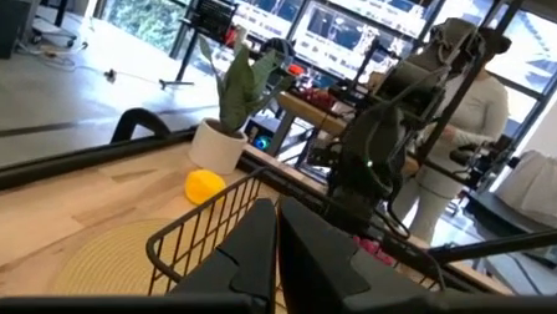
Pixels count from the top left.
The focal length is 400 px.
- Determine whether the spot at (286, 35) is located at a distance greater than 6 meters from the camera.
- no
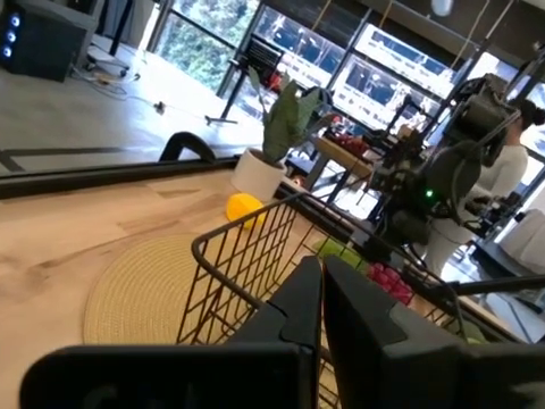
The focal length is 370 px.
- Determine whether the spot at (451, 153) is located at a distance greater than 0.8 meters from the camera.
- no
